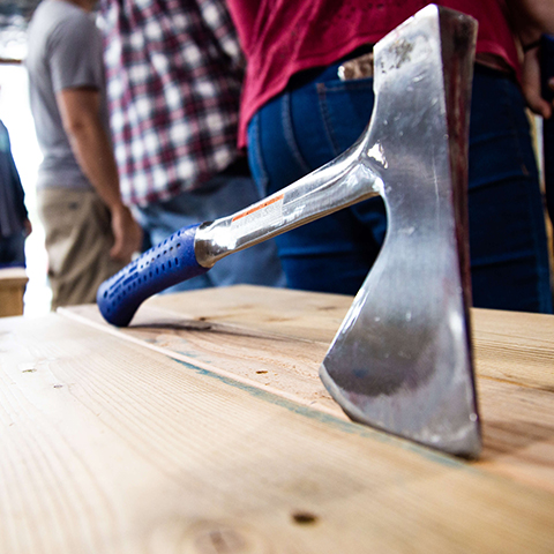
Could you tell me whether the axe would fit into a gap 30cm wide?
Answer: Yes.
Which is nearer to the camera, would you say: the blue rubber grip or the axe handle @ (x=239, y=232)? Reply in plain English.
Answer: Going with the axe handle.
